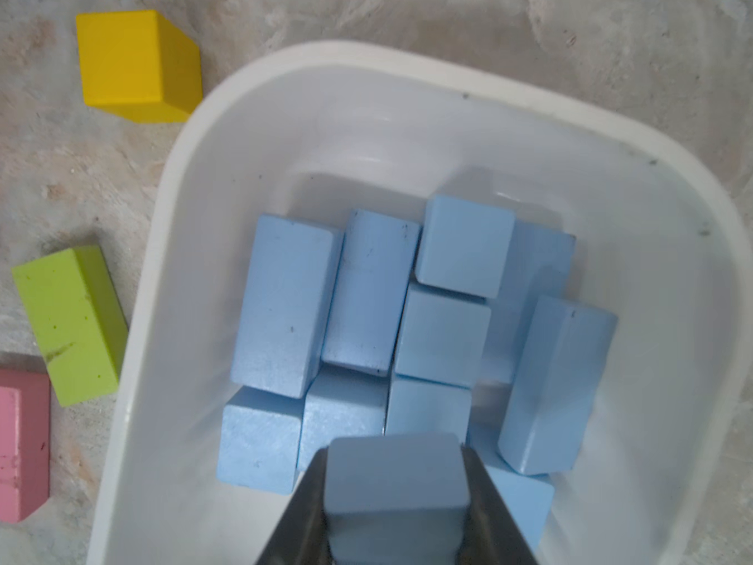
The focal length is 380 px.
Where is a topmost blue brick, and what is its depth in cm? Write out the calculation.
Pixel: (467, 233)
Edge pixels: (422, 237), (506, 255)
Apparent size = sqrt((506 - 422)^2 + (255 - 237)^2) = 86 px
Real size ≈ 3.2 cm
Distance = focal length * real size / apparent size = 380 * 3.2 / 86 = 14.1 cm
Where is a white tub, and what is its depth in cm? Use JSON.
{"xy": [337, 126], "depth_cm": 14.3}
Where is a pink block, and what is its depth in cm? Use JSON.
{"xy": [2, 396], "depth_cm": 16.8}
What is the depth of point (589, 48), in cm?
15.9
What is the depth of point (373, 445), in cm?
8.3
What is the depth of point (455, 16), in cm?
16.0
